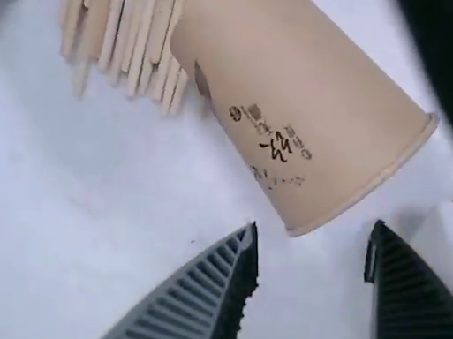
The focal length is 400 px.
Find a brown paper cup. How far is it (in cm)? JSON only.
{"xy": [319, 123], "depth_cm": 13.3}
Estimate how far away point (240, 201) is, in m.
0.22
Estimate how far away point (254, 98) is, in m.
0.14
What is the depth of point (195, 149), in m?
0.22
